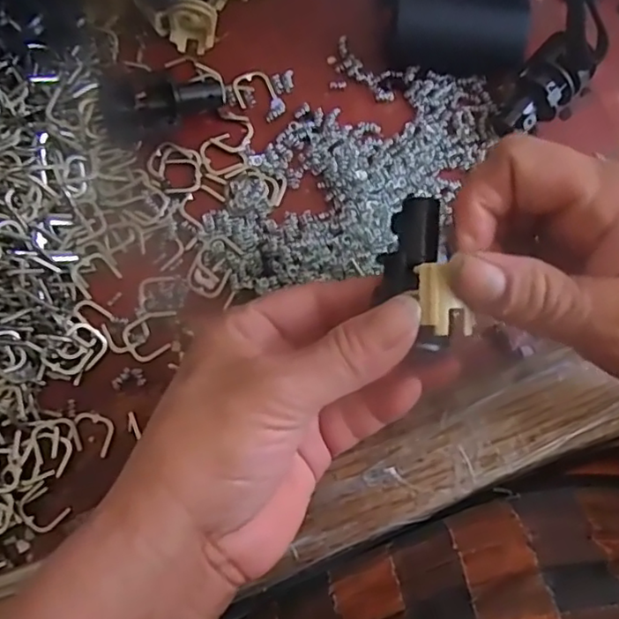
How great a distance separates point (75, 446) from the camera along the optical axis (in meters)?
0.261

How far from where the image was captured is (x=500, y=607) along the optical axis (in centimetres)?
20.2

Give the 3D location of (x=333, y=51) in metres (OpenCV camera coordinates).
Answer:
(0.012, -0.126, 0.299)

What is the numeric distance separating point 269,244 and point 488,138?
0.379 ft

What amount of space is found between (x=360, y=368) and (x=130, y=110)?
0.568ft

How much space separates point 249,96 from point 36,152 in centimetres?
10.0

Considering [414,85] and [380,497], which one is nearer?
[380,497]

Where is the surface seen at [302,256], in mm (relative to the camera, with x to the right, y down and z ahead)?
(-3, -24, 270)

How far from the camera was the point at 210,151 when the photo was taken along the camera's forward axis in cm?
28.8

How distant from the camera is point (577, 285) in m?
0.174

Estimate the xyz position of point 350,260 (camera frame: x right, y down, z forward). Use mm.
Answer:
(18, -22, 269)

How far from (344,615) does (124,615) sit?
0.094 metres

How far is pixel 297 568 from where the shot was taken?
243 millimetres

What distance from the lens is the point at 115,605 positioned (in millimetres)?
163

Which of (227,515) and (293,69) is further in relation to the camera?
(293,69)

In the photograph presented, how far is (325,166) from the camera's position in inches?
11.17

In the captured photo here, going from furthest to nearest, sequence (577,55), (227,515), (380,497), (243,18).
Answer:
1. (243,18)
2. (577,55)
3. (380,497)
4. (227,515)

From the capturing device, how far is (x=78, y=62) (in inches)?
11.29

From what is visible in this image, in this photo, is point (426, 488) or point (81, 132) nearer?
point (426, 488)

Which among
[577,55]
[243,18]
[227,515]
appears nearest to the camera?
[227,515]

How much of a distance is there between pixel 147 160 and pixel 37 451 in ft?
0.452

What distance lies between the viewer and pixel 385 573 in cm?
23.2

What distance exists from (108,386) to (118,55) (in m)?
0.159
